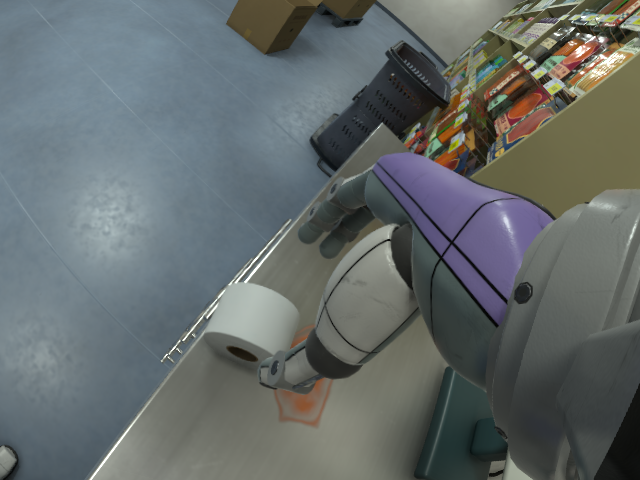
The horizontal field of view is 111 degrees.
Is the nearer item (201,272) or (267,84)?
(201,272)

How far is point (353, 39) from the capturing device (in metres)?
3.465

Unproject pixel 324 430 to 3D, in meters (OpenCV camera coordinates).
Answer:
(0.004, 0.167, 0.256)

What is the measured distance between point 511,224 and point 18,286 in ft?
4.172

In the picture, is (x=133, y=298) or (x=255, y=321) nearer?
(x=255, y=321)

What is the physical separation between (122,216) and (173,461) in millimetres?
1164

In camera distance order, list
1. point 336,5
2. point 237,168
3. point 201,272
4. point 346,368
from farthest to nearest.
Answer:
point 336,5
point 237,168
point 201,272
point 346,368

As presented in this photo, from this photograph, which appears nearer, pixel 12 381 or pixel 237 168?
pixel 12 381

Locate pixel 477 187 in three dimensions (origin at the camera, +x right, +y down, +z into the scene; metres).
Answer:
(0.043, -0.014, 0.082)

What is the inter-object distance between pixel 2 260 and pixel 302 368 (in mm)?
1255

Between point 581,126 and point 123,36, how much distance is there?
7.323 feet

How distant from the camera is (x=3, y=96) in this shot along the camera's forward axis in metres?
0.917

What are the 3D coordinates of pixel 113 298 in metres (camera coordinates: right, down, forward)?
(-0.710, 0.201, 0.966)

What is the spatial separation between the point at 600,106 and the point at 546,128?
0.126m

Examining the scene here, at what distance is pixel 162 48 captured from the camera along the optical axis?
5.332 feet

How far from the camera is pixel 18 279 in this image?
0.773 metres

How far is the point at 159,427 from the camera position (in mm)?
187

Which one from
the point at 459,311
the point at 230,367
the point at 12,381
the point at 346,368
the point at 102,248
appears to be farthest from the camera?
the point at 102,248

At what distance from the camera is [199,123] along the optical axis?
153.5cm

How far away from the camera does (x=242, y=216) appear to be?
1438 millimetres

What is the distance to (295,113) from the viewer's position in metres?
2.029

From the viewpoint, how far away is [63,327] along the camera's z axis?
817 millimetres

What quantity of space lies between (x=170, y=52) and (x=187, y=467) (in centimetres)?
213.2
